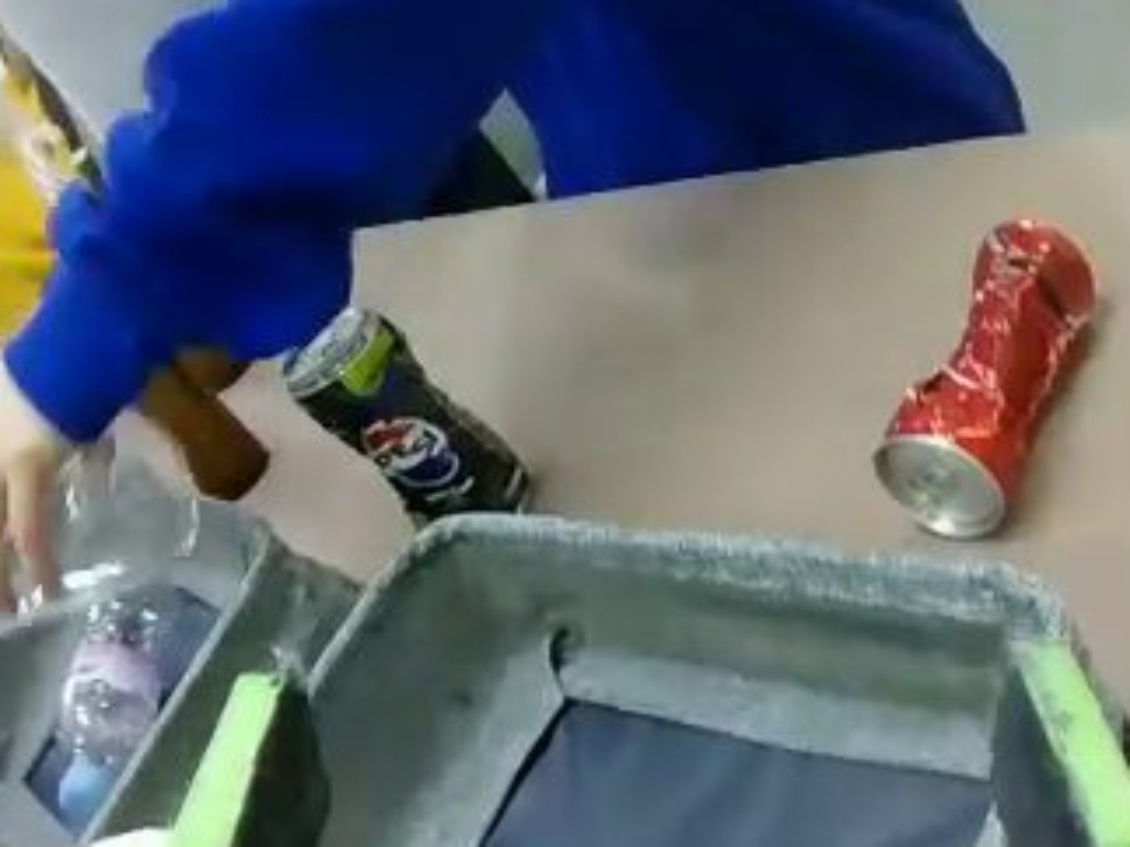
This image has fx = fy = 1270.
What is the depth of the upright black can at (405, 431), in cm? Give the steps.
Actual span ≈ 4.9 cm
Opposite edges: (372, 464), (445, 394)
Span in pixels = √((445 − 372)² + (464 − 394)²) = 101 px
Distance = focal length × actual span ÷ span in pixels = 1270 × 4.9 ÷ 101 = 61.6 cm
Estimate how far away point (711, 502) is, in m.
0.563
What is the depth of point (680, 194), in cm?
80.2
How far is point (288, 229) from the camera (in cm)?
56.5
